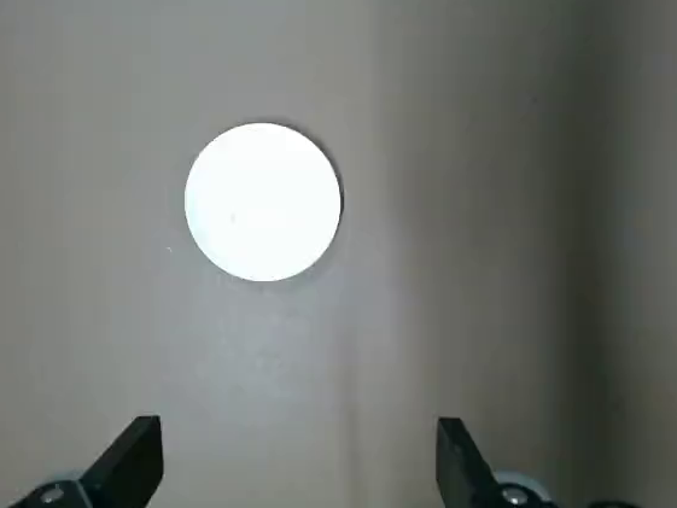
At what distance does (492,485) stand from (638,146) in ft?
1.921

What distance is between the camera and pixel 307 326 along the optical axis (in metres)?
0.590

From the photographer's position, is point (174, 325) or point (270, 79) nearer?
point (270, 79)

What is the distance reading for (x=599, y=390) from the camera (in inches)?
23.30

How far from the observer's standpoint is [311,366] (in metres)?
0.596

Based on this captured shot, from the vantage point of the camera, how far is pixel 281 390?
0.600 m

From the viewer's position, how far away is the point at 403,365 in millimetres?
594

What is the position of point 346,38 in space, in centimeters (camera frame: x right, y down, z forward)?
(1.0, -25.0, 55.1)

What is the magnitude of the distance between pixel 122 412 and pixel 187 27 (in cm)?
49.2

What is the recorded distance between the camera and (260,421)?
0.605 m

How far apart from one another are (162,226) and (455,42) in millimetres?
412

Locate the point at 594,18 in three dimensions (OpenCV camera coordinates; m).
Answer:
(0.290, -0.267, 0.546)

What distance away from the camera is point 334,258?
581mm

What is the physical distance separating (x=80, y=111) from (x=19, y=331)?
29.5cm

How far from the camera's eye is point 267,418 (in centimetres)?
60.4

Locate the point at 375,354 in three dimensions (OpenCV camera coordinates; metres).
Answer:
(0.047, 0.128, 0.593)

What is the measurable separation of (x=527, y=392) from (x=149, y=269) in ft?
1.662

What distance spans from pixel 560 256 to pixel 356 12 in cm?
37.7

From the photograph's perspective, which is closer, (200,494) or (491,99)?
(491,99)

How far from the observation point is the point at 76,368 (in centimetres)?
60.0
